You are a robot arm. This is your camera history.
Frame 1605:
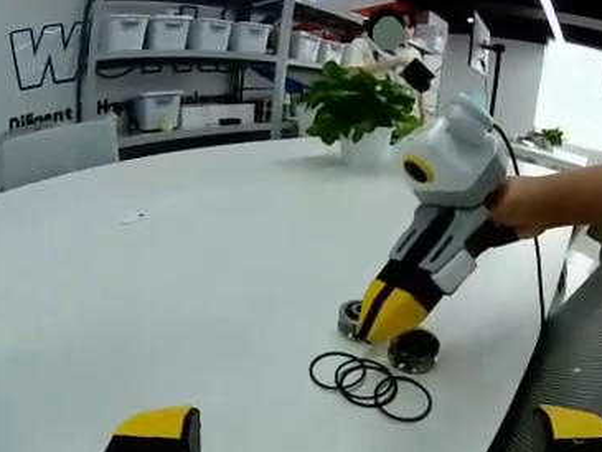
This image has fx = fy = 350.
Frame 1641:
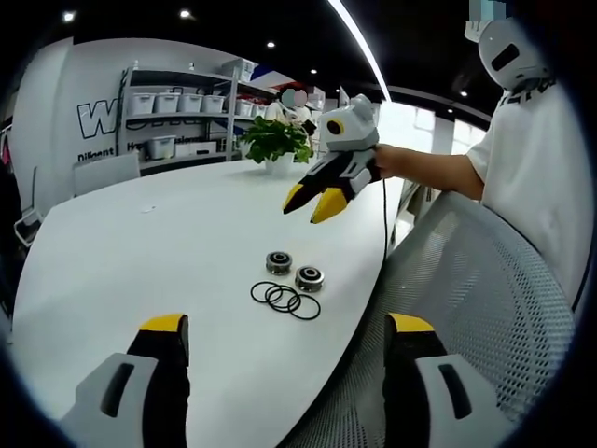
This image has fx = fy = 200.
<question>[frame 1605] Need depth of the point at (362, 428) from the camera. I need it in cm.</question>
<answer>Somewhere near 20.3 cm.</answer>
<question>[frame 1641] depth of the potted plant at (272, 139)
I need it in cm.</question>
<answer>Around 86.6 cm.</answer>
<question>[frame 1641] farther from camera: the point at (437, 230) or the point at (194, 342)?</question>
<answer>That would be the point at (437, 230).</answer>
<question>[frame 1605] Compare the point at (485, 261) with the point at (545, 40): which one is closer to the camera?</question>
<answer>The point at (485, 261) is nearer.</answer>
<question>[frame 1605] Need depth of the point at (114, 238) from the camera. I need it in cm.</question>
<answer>I'd estimate 50.0 cm.</answer>
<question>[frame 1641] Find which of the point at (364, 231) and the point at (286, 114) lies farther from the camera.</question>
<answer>The point at (286, 114) is further away.</answer>
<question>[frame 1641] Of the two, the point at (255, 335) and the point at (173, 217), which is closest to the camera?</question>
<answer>The nearer one is the point at (255, 335).</answer>
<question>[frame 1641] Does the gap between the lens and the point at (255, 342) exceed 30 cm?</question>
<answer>no</answer>
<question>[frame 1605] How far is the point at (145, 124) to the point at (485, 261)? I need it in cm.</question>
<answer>It's about 234.4 cm.</answer>
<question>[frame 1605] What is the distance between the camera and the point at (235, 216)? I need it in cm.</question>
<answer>That's 58.4 cm.</answer>
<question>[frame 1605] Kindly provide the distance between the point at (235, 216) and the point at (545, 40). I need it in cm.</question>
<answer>I get 600.1 cm.</answer>
